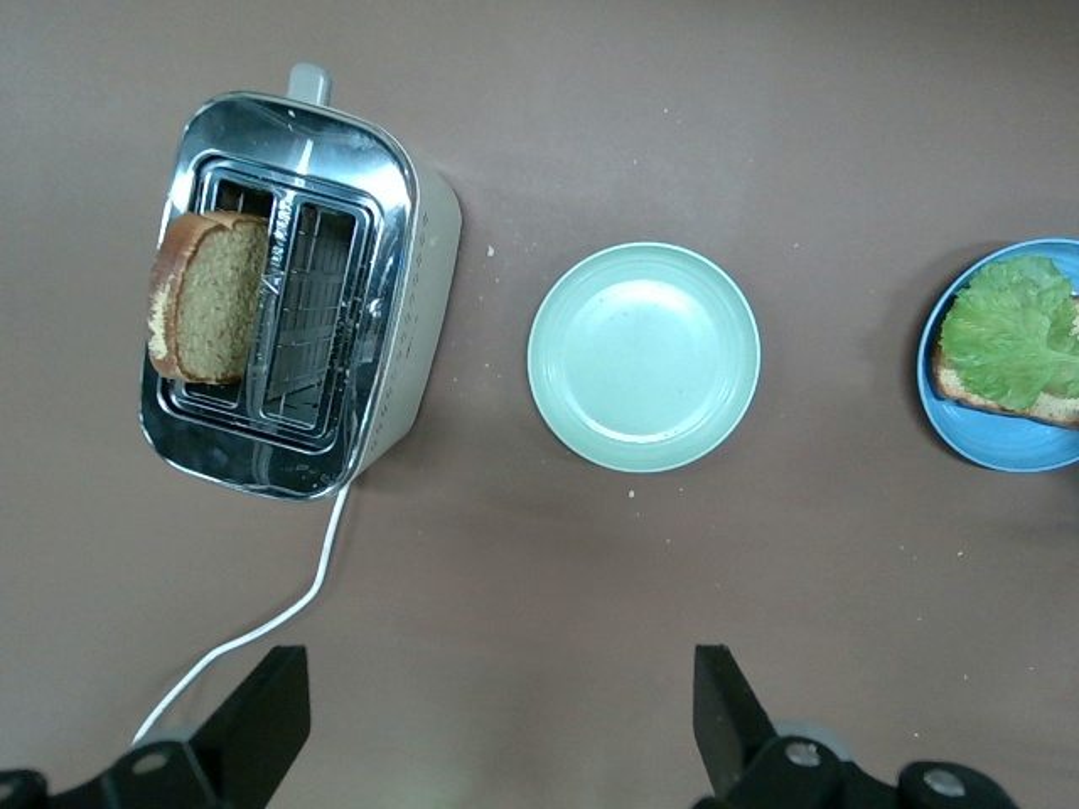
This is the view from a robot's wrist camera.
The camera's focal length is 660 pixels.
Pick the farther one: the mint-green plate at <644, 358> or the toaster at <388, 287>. The mint-green plate is further away.
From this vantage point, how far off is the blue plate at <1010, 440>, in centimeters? It's 57.3 centimeters away.
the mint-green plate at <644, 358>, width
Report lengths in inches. That'd be about 7.9 inches.
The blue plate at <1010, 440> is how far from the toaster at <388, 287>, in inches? Estimated: 21.5 inches.
